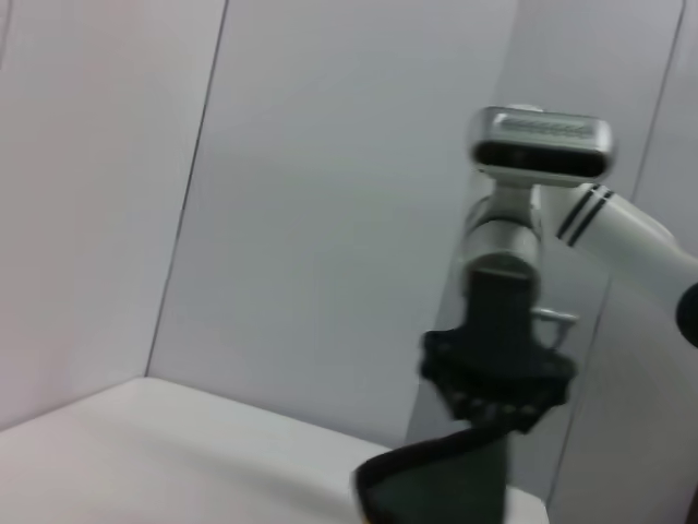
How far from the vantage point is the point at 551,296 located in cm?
138.8

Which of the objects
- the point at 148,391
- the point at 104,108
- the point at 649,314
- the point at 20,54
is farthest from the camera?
the point at 649,314

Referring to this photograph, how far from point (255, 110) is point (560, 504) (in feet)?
3.39

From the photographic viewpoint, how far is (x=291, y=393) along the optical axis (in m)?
0.97

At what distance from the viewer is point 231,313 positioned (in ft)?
3.17

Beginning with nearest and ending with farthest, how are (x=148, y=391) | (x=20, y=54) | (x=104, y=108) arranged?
(x=20, y=54) → (x=104, y=108) → (x=148, y=391)

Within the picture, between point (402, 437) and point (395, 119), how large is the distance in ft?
1.47

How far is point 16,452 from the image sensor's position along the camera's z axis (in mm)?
673

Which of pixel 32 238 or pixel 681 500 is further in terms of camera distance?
pixel 681 500

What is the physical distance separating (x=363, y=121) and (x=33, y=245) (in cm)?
45.4

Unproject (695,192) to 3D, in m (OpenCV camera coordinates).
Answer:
(0.705, -0.144, 1.340)

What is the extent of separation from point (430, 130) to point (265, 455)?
18.72 inches

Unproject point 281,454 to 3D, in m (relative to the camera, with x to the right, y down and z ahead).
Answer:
(-0.074, 0.234, 0.821)

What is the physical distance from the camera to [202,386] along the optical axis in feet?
3.21

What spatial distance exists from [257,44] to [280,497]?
594mm

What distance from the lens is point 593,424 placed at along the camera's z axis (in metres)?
1.39

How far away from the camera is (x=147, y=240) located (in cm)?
89.1

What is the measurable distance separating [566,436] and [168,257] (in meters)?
0.91

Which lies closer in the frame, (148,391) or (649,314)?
(148,391)

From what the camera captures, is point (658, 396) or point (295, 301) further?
point (658, 396)

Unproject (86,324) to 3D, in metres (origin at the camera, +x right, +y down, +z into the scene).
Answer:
(-0.307, 0.072, 0.806)

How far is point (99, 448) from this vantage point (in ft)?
2.38

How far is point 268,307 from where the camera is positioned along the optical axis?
3.153 ft
